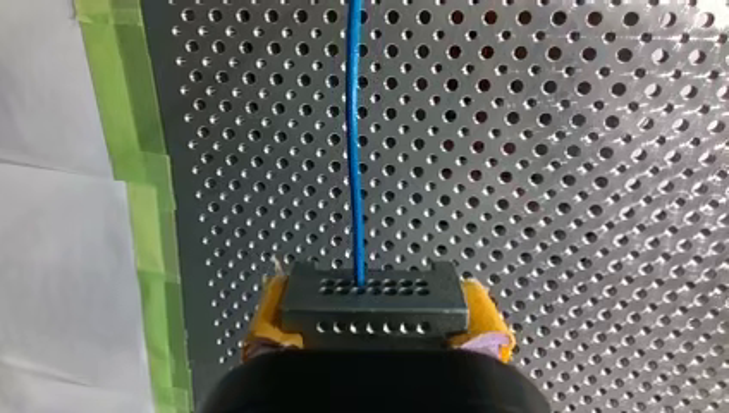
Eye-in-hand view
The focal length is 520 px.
What's the z-distance of point (509, 24) from the camera, in millimetres? Leave out the unit. -> 316
Quick one: point (552, 191) or point (128, 253), which is farther out from the camera? -> point (128, 253)
I want to know how far point (50, 224) is from the camera. Give it in millimetres. Leave out the unit. -> 458
Looking at this photo, what's the depth of point (585, 85), in millimetres? Leave out the unit. -> 324
Camera distance of point (35, 23), in millimetres? Leave out the unit. -> 378
How far does the camera sit from point (492, 107), in millimetres? Leave out the unit. -> 337
